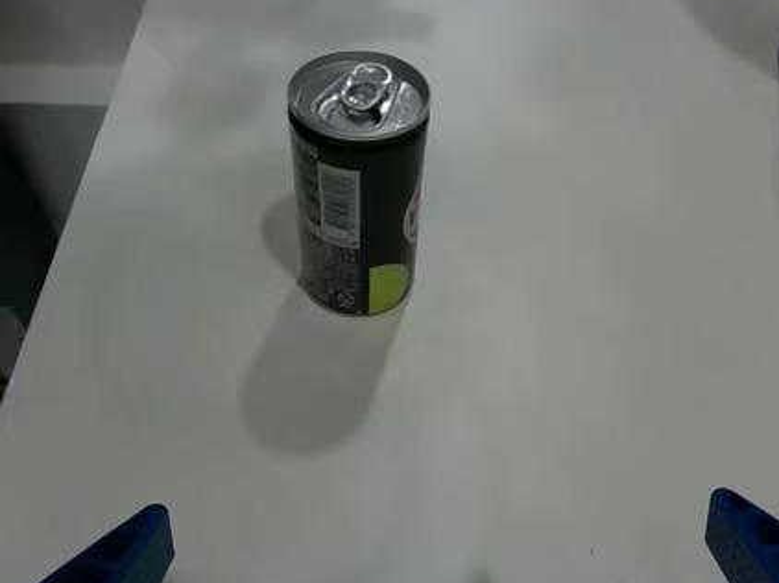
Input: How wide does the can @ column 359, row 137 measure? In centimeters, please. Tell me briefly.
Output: Edge to edge, the can @ column 359, row 137 spans 4.7 centimeters.
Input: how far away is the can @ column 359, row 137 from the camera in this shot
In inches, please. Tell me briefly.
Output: The depth of the can @ column 359, row 137 is 9.8 inches.
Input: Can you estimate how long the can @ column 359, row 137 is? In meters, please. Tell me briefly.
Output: From one end to the other, the can @ column 359, row 137 is roughly 0.109 meters.
